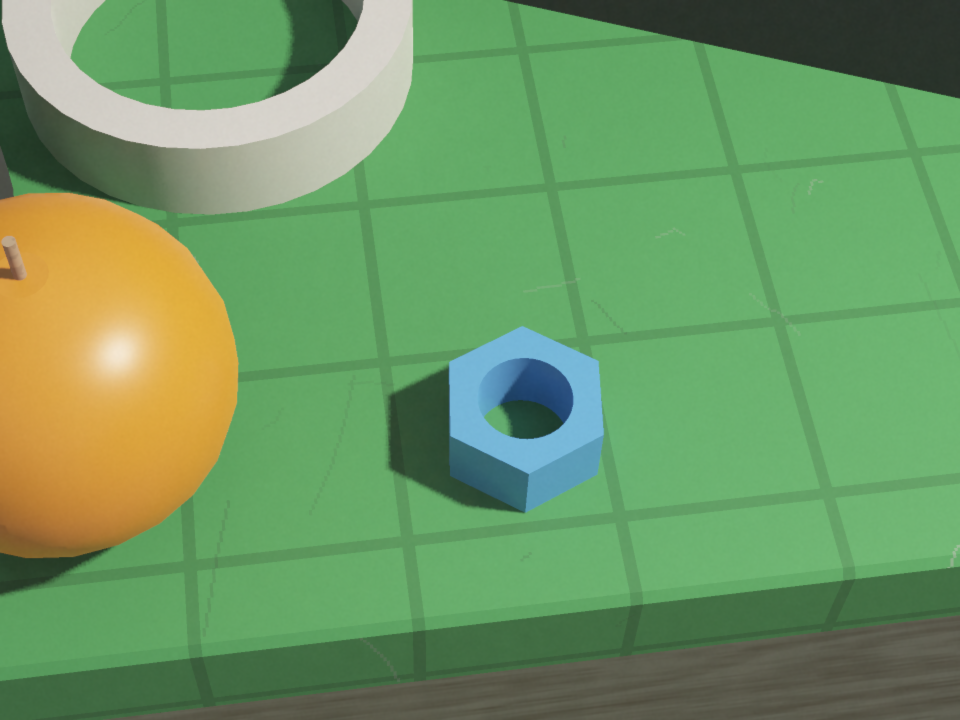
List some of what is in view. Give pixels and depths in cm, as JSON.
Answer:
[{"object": "nut", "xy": [528, 379], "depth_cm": 37.5}]

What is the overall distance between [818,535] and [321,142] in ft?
0.478

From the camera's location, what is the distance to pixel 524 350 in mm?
369

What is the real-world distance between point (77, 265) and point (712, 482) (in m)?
0.143

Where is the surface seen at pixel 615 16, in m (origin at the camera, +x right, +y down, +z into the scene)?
(0.035, -0.089, 0.445)

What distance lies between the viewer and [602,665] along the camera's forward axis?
1242mm

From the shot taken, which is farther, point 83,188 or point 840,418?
point 83,188

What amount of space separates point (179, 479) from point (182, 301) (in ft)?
0.113

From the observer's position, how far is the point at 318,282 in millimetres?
399

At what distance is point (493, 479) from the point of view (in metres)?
0.362

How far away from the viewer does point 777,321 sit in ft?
1.299

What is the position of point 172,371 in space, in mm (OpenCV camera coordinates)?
(-58, 2, 320)

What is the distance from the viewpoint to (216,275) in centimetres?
40.0

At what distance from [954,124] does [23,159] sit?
0.231 metres

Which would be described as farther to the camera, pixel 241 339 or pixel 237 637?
pixel 241 339

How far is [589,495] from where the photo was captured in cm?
36.9

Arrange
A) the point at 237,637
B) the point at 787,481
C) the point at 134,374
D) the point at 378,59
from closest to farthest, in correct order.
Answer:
the point at 134,374
the point at 237,637
the point at 787,481
the point at 378,59

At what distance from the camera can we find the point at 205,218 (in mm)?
409
